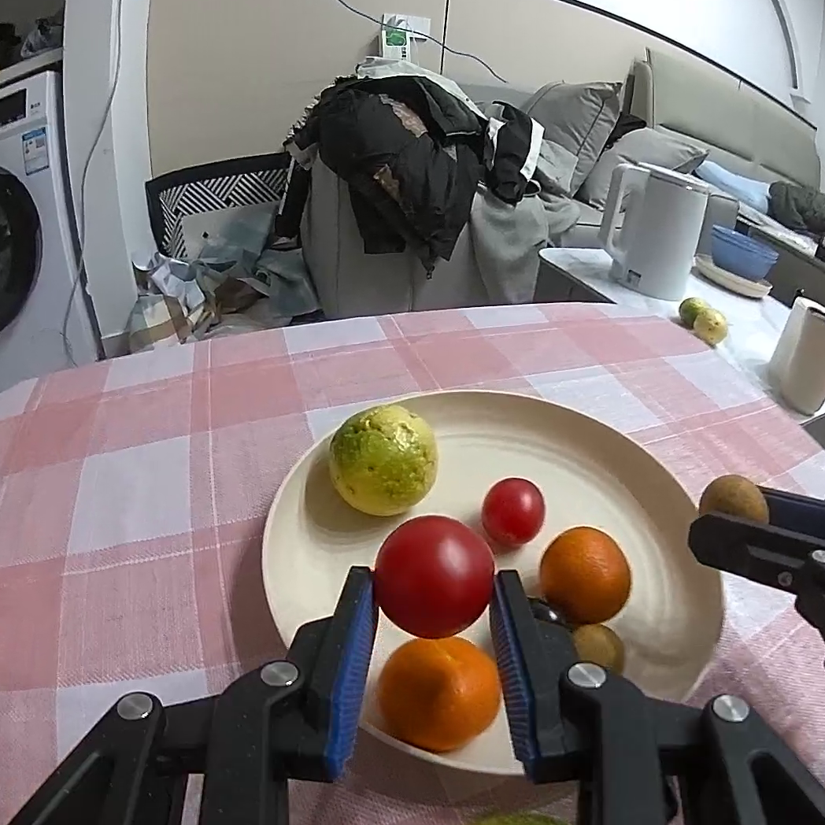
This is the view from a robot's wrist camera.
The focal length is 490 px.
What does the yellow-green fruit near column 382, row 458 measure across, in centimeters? 4.7 cm.
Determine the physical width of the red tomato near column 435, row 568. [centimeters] 3.0 cm.
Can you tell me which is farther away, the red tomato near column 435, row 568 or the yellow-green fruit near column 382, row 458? The yellow-green fruit.
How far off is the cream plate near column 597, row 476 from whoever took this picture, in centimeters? 25.2 cm.
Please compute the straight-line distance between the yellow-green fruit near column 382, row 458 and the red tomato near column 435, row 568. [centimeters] 9.0 cm.
